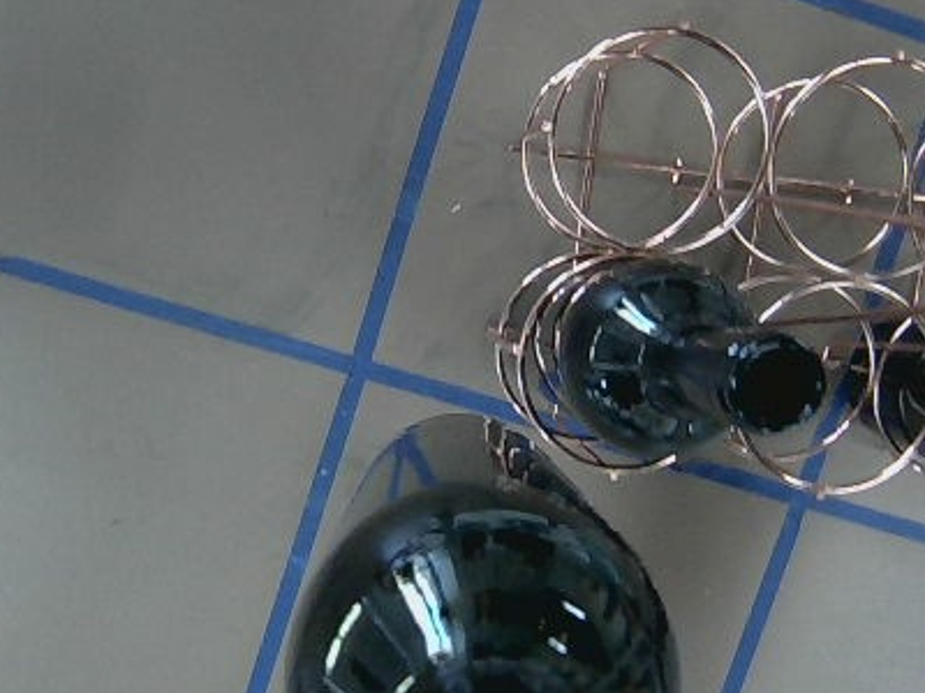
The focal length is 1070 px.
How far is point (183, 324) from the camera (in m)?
0.521
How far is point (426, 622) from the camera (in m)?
0.172
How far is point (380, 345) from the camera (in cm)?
52.8
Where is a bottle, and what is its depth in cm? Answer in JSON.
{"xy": [669, 363], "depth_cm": 33.7}
